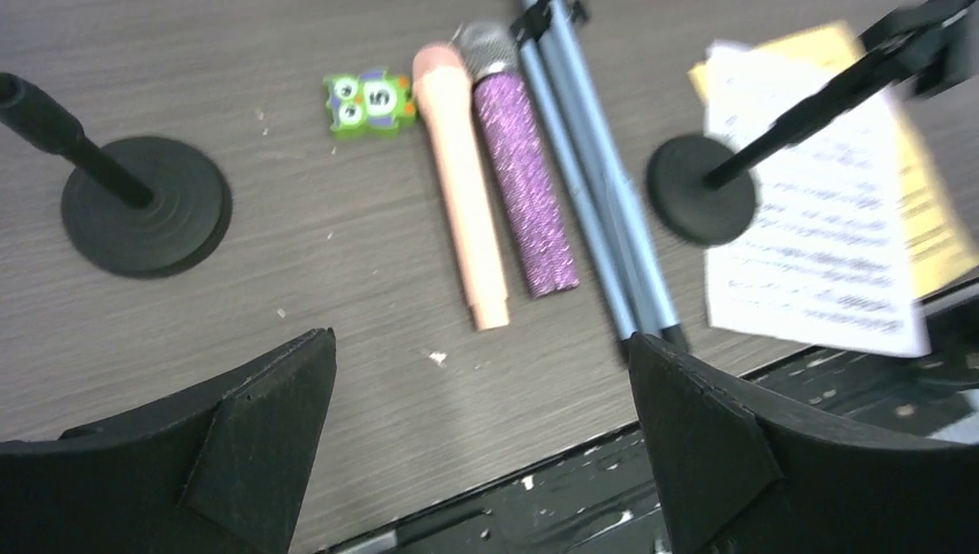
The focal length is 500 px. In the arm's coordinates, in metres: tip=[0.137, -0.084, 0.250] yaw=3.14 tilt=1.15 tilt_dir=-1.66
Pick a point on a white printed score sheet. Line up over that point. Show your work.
White printed score sheet: pixel (811, 277)
Going straight down, the gripper lands at: (421, 387)
Offset right in the picture: about 0.357 m
Offset up in the picture: about 0.103 m
Picture right, in the arm's axes = (cos(yaw), sin(yaw)) = (cos(3.14), sin(3.14)) = (-1.000, 0.002)
Picture up, in the arm's axes = (-sin(yaw), cos(yaw)) = (-0.002, -1.000)
Move = offset right * picture right + offset up * picture up = 0.357 * (-1.000, 0.002) + 0.103 * (-0.002, -1.000) = (-0.357, -0.102) m
Target = tip + move = (0.137, -0.084) + (-0.357, -0.102) = (-0.220, -0.186) m
Length of the move = sqrt((-0.357)^2 + (-0.102)^2) = 0.371 m
Already lined up (within 0.02 m)? 0.371 >= 0.02, so no
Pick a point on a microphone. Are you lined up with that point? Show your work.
Microphone: pixel (443, 83)
Going straight down, the gripper lands at: (421, 387)
Offset right in the picture: about 0.006 m
Offset up in the picture: about 0.230 m
Picture right, in the arm's axes = (cos(yaw), sin(yaw)) = (cos(3.14), sin(3.14)) = (-1.000, 0.002)
Picture up, in the arm's axes = (-sin(yaw), cos(yaw)) = (-0.002, -1.000)
Move = offset right * picture right + offset up * picture up = 0.006 * (-1.000, 0.002) + 0.230 * (-0.002, -1.000) = (-0.006, -0.230) m
Target = tip + move = (0.137, -0.084) + (-0.006, -0.230) = (0.131, -0.314) m
Length of the move = sqrt((-0.006)^2 + (-0.230)^2) = 0.230 m
Lined up (within 0.02 m)? 0.230 >= 0.02, so no
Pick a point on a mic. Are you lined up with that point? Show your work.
Mic: pixel (484, 40)
Going straight down, the gripper lands at: (421, 387)
Offset right in the picture: about 0.038 m
Offset up in the picture: about 0.275 m
Picture right, in the arm's axes = (cos(yaw), sin(yaw)) = (cos(3.14), sin(3.14)) = (-1.000, 0.002)
Picture up, in the arm's axes = (-sin(yaw), cos(yaw)) = (-0.002, -1.000)
Move = offset right * picture right + offset up * picture up = 0.038 * (-1.000, 0.002) + 0.275 * (-0.002, -1.000) = (-0.039, -0.275) m
Target = tip + move = (0.137, -0.084) + (-0.039, -0.275) = (0.098, -0.359) m
Length of the move = sqrt((-0.039)^2 + (-0.275)^2) = 0.278 m
Lined up (within 0.02 m)? 0.278 >= 0.02, so no
